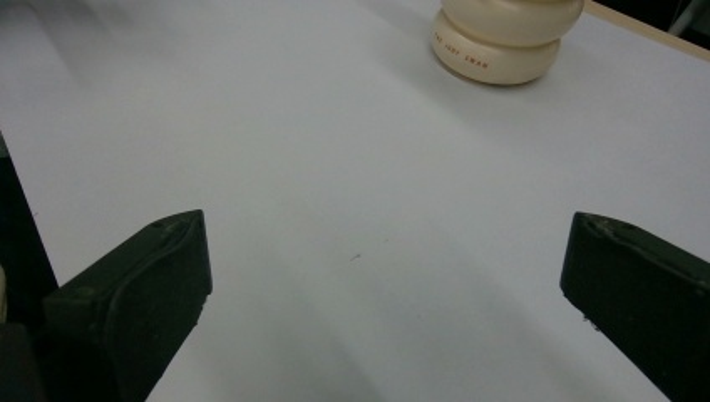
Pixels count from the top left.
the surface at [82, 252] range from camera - 7.0 inches
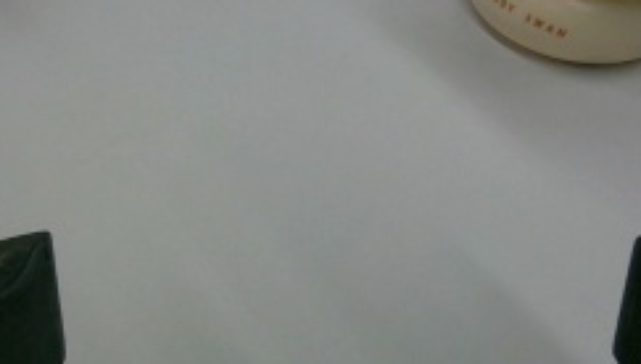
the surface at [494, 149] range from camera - 9.0 inches
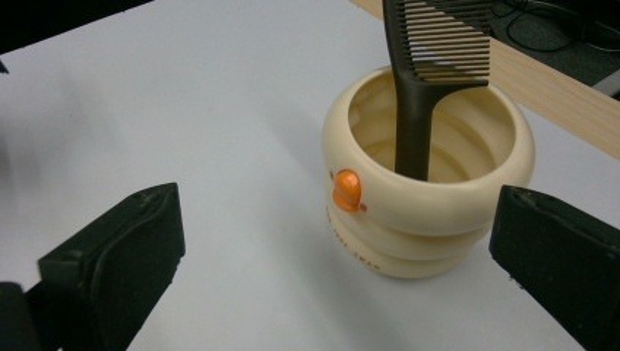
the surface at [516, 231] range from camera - 3.2 inches
